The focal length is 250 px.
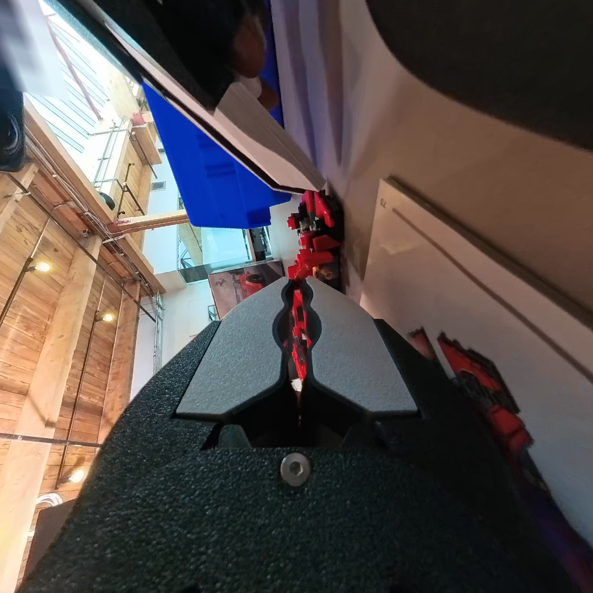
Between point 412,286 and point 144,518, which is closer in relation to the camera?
point 144,518

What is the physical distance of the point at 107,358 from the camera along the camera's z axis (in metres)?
4.26

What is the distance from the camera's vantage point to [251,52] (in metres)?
0.09

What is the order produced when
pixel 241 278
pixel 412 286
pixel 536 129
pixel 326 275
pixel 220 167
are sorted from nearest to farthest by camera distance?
pixel 536 129, pixel 412 286, pixel 326 275, pixel 220 167, pixel 241 278

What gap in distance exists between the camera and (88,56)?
4.72 m

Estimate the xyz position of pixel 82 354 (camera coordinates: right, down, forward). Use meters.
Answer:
(-3.190, 0.870, 3.716)

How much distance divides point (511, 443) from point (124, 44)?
17.1cm

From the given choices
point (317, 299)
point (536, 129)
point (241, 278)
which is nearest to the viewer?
point (536, 129)

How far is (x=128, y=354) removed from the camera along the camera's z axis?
4436 millimetres

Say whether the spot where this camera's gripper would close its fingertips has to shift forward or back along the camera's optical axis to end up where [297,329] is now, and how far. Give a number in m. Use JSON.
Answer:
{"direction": "forward", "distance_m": 0.024}

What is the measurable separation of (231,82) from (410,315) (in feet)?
0.35

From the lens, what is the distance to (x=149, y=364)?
471.8 centimetres

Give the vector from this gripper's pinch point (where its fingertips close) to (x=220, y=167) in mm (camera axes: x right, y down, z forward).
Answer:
(-68, -106, 77)

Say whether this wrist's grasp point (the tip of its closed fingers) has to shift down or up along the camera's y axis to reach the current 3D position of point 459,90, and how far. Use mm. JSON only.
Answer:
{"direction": "up", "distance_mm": 27}

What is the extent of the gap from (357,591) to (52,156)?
4.89 metres

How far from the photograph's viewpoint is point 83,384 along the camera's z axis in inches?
141.56

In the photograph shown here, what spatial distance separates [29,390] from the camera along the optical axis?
2.79 meters

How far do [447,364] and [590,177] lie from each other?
0.176ft

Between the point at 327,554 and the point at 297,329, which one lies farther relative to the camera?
the point at 297,329

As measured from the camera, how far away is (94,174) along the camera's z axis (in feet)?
14.98

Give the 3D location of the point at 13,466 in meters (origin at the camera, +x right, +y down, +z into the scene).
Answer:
(-2.692, 1.615, 2.364)

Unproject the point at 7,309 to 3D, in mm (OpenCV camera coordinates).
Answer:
(-3182, 144, 2737)

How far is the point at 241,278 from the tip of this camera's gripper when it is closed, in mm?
354

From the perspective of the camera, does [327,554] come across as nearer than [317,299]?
Yes

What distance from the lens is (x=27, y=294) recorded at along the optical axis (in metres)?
3.04

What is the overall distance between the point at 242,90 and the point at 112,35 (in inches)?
2.26
